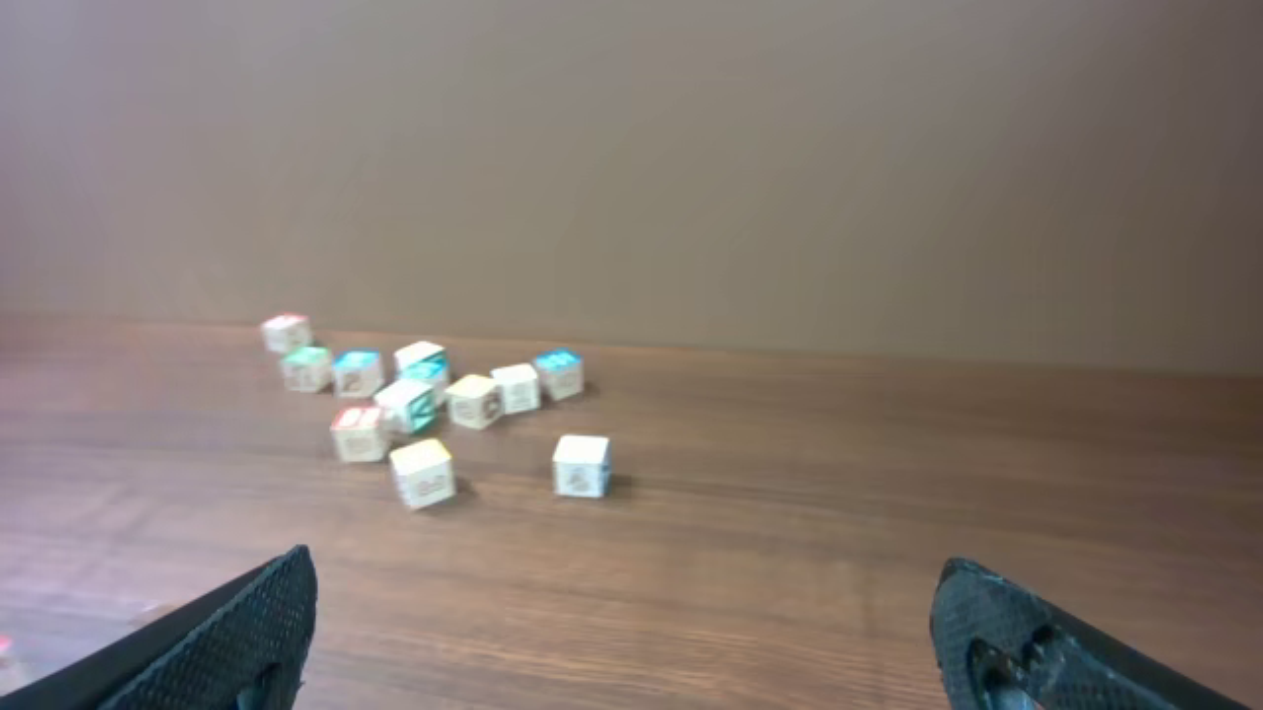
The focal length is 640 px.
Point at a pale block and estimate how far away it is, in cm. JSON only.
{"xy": [423, 460], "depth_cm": 40.8}
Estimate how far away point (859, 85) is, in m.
0.52
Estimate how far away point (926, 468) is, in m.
0.45
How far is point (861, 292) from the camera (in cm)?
59.2
